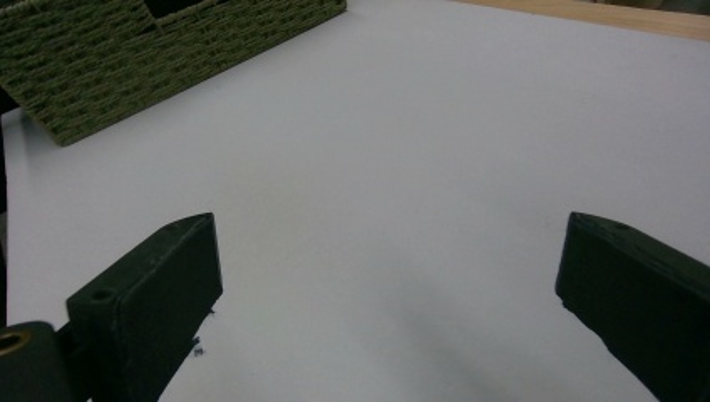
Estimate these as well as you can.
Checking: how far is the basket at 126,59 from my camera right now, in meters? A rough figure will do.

Around 0.36 meters

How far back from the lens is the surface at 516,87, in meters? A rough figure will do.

Around 0.29 meters

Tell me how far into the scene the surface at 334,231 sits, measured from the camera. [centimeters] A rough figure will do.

Around 22 centimeters

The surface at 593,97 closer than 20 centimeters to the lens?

No

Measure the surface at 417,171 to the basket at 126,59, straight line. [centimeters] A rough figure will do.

Around 32 centimeters

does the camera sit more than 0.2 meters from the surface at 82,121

Yes

